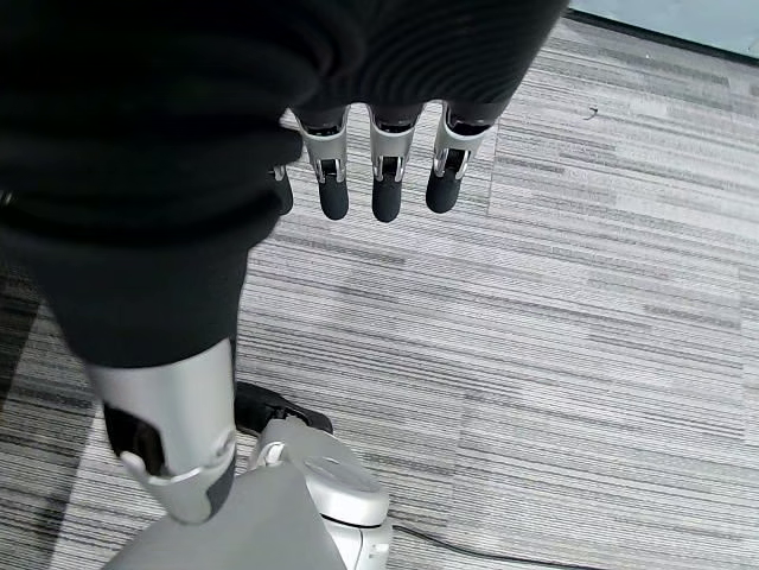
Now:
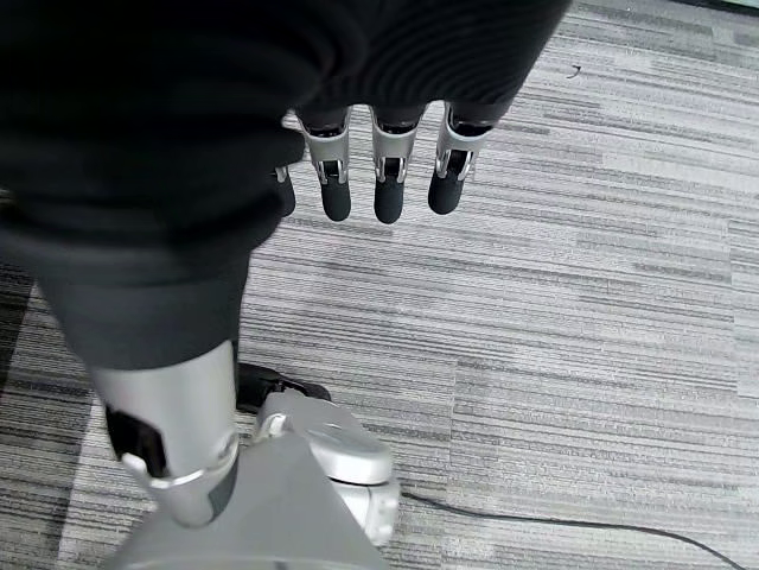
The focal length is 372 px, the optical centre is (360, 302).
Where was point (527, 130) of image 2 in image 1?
[542, 167]
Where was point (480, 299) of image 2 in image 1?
[489, 332]
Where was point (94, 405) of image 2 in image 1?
[96, 418]
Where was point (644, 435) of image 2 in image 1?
[650, 480]
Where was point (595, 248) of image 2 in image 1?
[606, 288]
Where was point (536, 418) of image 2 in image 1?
[541, 457]
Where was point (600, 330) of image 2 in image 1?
[609, 371]
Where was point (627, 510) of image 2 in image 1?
[630, 556]
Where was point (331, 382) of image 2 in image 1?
[335, 408]
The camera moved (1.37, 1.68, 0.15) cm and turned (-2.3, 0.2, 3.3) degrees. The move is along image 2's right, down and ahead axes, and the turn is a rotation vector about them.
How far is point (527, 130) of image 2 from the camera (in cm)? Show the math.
Match in image 1: (542, 167)
Lens distortion: small
With the camera's turn undone = (542, 167) rotated by (2.3, -0.2, -3.3) degrees = (535, 140)
Disparity in y = 140 − 130 = 10 px
Pixels from centre = 140 − 302 = -162 px
Depth = (focal length × move down − pixels from centre × move ahead) ÷ disparity = (372 × 1.68 − (-162) × 0.15) ÷ 10 = (624.96 − (-24.3)) ÷ 10 = 649.26 ÷ 10 = 64.9 cm
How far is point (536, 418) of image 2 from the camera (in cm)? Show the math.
Match in image 1: (541, 457)
Lens distortion: small
With the camera's turn undone = (541, 457) rotated by (2.3, -0.2, -3.3) degrees = (545, 429)
Disparity in y = 429 − 418 = 11 px
Pixels from centre = 429 − 302 = 127 px
Depth = (focal length × move down − pixels from centre × move ahead) ÷ disparity = (372 × 1.68 − 127 × 0.15) ÷ 11 = (624.96 − 19.05) ÷ 11 = 605.91 ÷ 11 = 55.1 cm
